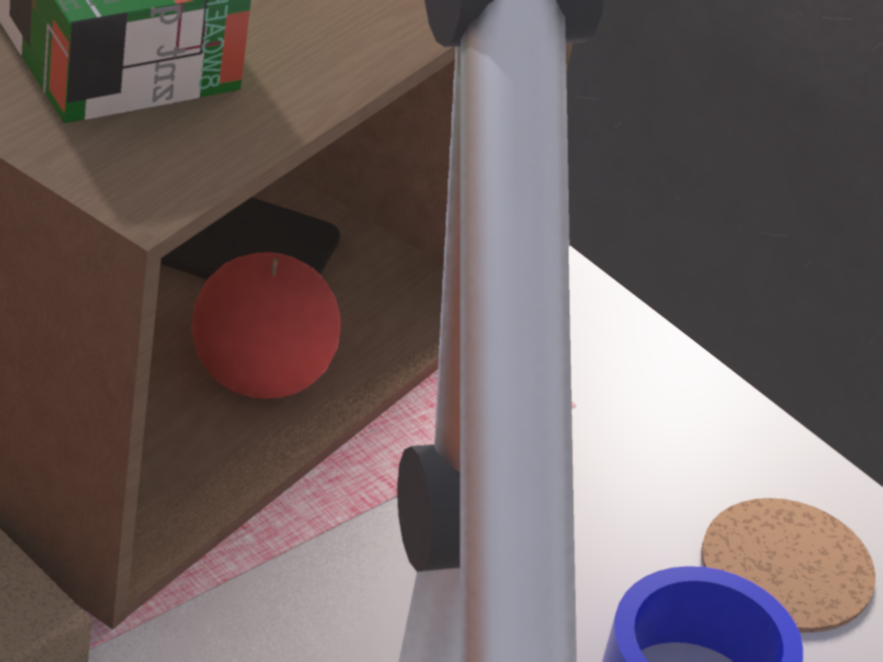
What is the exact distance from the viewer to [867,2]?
1.690m

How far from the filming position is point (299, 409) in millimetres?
1458

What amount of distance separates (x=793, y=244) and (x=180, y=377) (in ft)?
1.756

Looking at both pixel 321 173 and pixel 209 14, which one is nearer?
pixel 209 14

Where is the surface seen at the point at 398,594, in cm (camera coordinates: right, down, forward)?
(-2.2, 13.7, 138.1)

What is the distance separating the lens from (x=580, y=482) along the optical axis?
146.3 cm

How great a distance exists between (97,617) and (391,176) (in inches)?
13.90

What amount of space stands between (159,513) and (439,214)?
0.896 feet

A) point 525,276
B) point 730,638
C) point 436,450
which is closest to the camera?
point 525,276

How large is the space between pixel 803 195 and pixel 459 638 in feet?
2.227

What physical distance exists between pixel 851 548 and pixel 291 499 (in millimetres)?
307

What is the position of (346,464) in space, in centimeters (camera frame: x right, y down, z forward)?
(-5.2, 7.3, 144.5)

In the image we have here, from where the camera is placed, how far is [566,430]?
99.2 centimetres

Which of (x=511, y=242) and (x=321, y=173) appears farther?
(x=321, y=173)

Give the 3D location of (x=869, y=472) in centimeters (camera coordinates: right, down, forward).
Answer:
(30.0, 9.9, 185.7)

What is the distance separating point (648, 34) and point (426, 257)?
14.10 inches

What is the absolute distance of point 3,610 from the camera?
128.8cm

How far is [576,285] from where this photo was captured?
158.7 cm

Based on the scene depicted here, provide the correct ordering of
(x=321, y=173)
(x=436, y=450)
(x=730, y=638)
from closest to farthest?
(x=436, y=450)
(x=730, y=638)
(x=321, y=173)

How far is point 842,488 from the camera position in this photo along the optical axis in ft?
4.885

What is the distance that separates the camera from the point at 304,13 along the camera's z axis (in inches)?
51.95

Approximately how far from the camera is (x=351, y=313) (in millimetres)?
1523
